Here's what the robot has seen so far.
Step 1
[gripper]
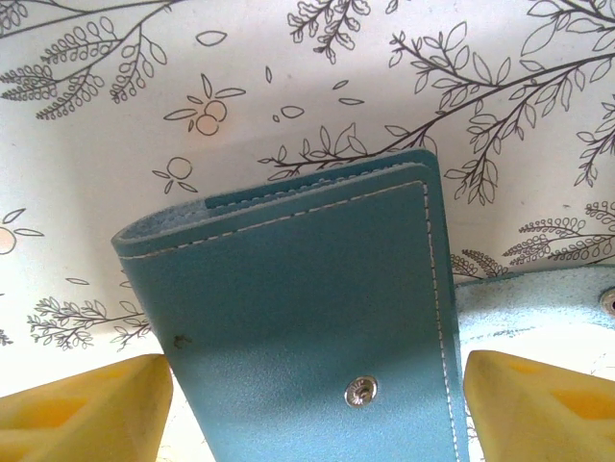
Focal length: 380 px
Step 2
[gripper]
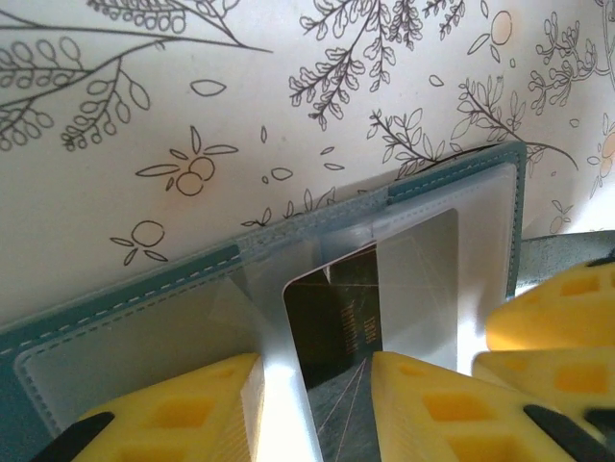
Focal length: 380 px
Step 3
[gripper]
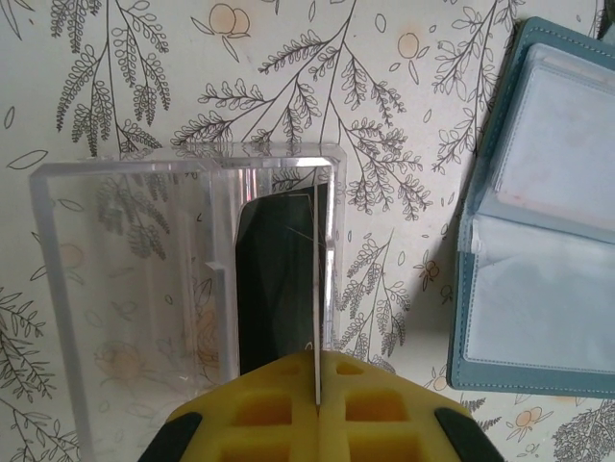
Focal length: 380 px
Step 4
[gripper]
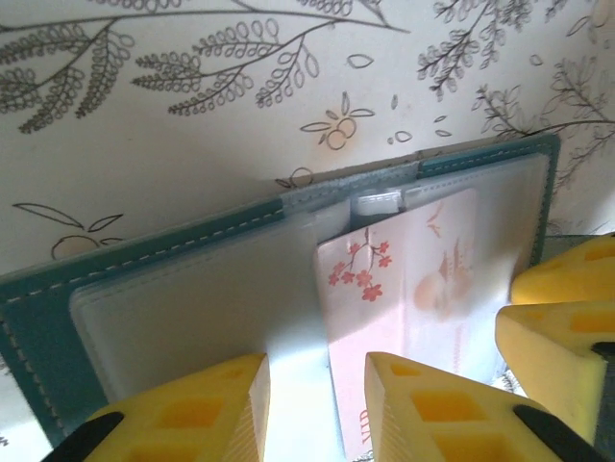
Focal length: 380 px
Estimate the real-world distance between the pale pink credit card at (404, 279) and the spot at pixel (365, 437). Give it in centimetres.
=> Roughly 6.0 centimeters.
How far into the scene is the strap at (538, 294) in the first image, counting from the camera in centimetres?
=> Roughly 10.9 centimeters.
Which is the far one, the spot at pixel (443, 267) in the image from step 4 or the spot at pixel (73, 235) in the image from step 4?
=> The spot at pixel (443, 267) in the image from step 4.
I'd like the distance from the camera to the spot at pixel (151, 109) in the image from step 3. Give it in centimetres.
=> Roughly 12.9 centimeters.
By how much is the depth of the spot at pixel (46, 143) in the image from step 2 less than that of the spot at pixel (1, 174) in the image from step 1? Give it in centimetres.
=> 3.0 centimeters.
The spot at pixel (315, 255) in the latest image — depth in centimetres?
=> Roughly 9.1 centimeters.
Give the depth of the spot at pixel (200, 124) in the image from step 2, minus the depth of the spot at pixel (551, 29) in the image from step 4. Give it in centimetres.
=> -3.6 centimeters.
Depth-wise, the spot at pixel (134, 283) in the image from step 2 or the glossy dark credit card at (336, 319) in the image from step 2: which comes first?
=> The spot at pixel (134, 283) in the image from step 2.
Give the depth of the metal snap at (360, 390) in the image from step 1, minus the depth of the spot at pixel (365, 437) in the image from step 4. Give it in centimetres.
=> -3.3 centimeters.
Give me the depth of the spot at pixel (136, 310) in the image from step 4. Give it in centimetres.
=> Roughly 7.7 centimeters.
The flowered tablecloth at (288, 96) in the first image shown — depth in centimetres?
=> Roughly 8.8 centimeters.
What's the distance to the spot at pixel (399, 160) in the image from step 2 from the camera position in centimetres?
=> Roughly 10.1 centimeters.
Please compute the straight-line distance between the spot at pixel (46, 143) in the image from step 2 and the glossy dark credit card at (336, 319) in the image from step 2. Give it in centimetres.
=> Roughly 7.5 centimeters.
